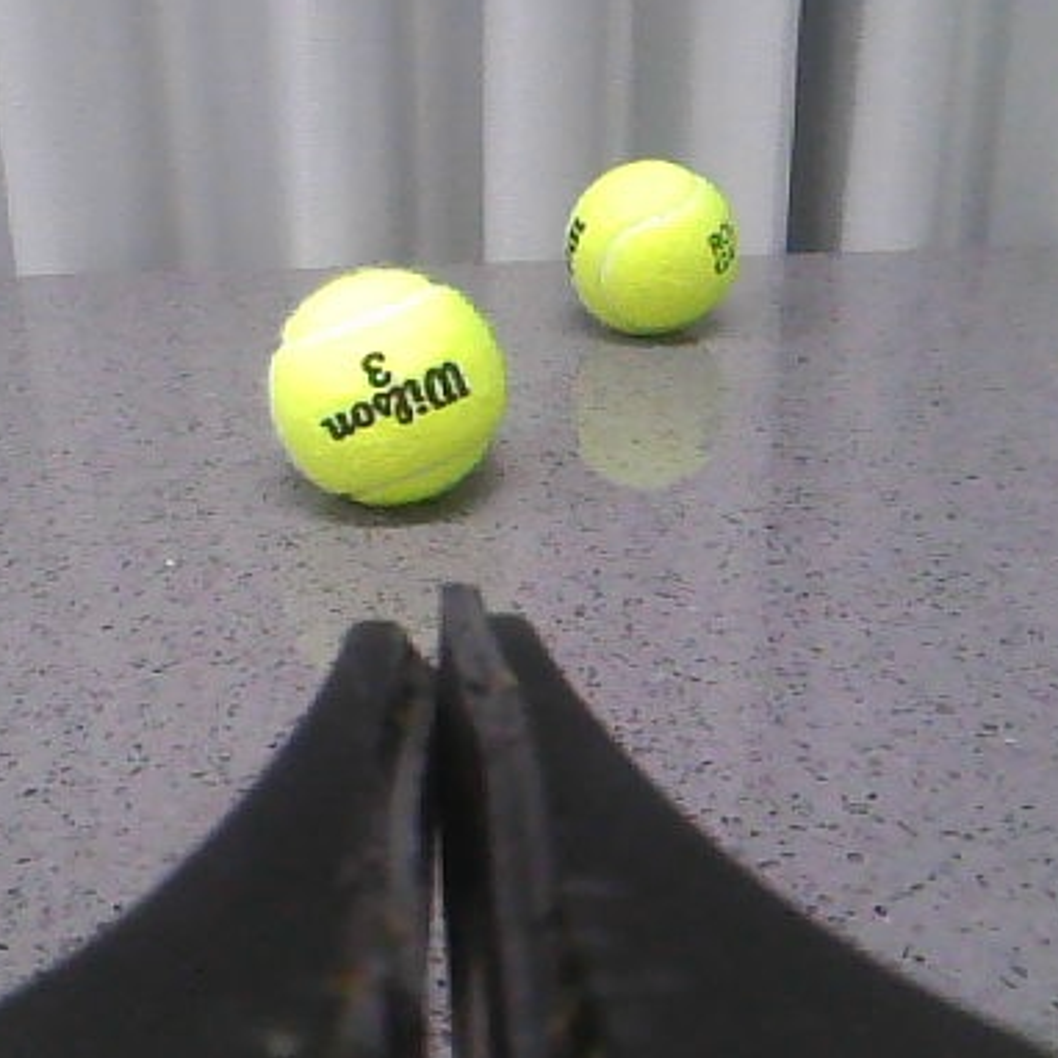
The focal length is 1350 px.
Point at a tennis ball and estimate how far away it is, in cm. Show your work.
Location: (389, 383)
Edges: (270, 387), (505, 387)
Apparent span = 505 - 270 = 235 px
Actual span ~ 6.6 cm
Depth = focal length * actual span / apparent span = 1350 * 6.6 / 235 = 37.9 cm
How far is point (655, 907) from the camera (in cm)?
7.3
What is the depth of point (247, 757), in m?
0.281
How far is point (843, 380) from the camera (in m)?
0.488
